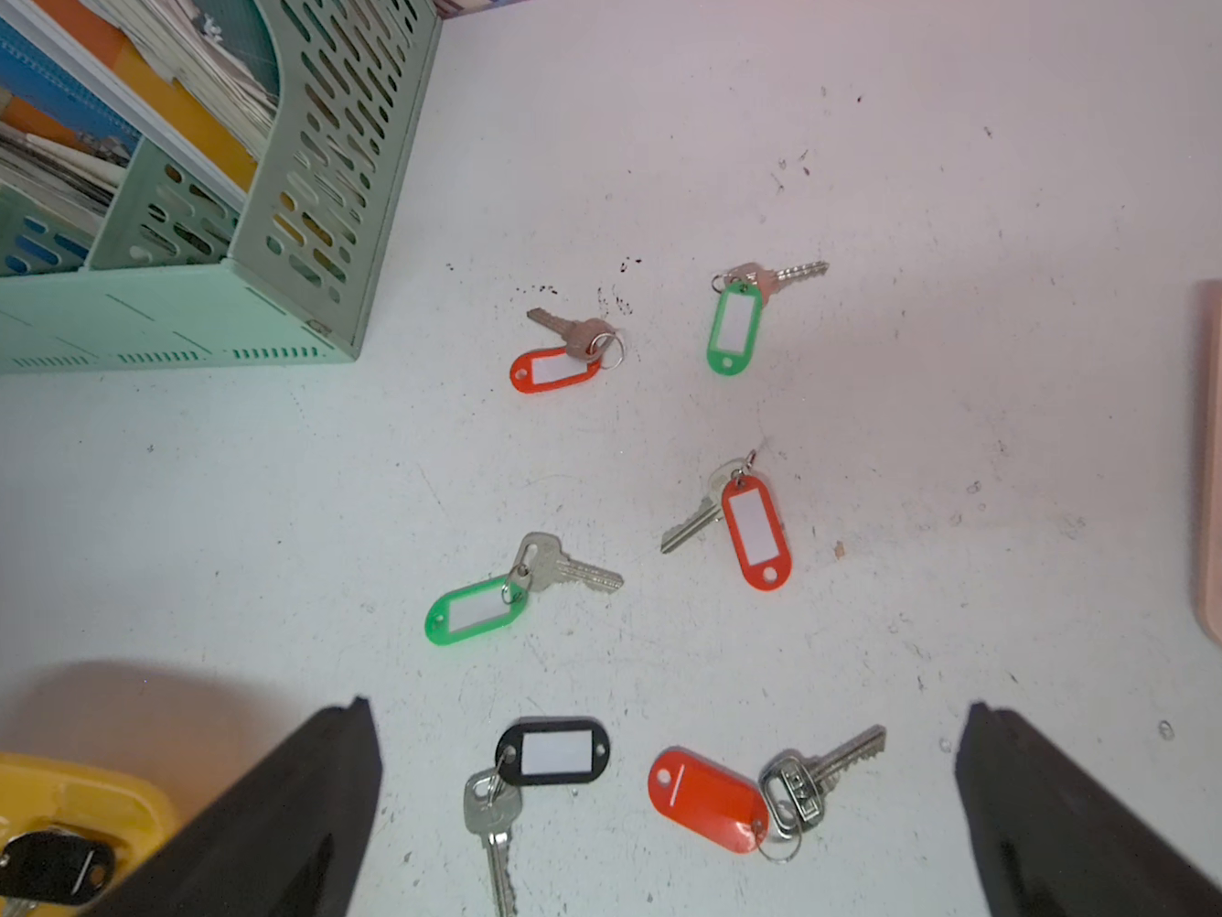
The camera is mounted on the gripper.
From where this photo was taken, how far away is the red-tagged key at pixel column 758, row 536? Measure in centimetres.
It's about 27.7 centimetres away.
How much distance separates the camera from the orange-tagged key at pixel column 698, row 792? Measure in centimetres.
About 24.7 centimetres from the camera.
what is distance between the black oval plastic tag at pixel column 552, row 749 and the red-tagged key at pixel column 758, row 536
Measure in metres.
Best guess: 0.122 metres.
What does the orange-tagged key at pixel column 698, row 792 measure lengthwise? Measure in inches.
My estimate is 2.0 inches.
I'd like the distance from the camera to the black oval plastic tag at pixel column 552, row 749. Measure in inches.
Roughly 10.3 inches from the viewpoint.
